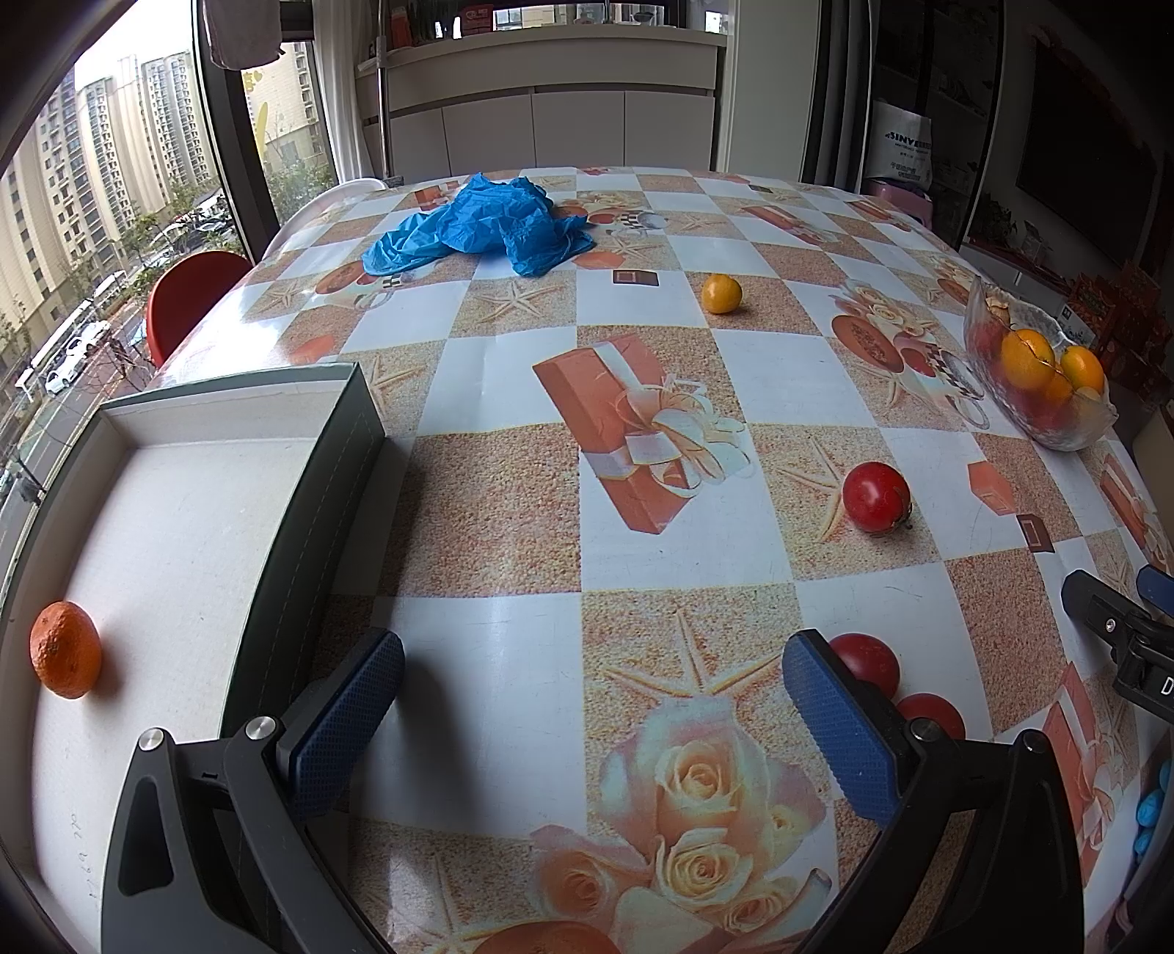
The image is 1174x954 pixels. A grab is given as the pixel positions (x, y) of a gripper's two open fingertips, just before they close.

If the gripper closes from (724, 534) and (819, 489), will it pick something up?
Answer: No

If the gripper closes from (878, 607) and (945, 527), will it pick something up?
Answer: No

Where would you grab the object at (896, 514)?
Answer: [[775, 493], [949, 533]]

